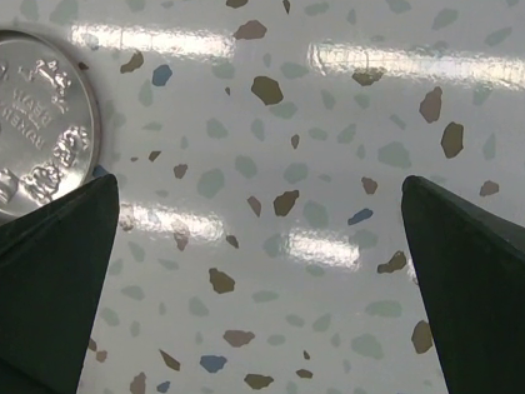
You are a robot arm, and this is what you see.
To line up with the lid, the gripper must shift left.
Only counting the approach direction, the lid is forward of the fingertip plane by 142mm.
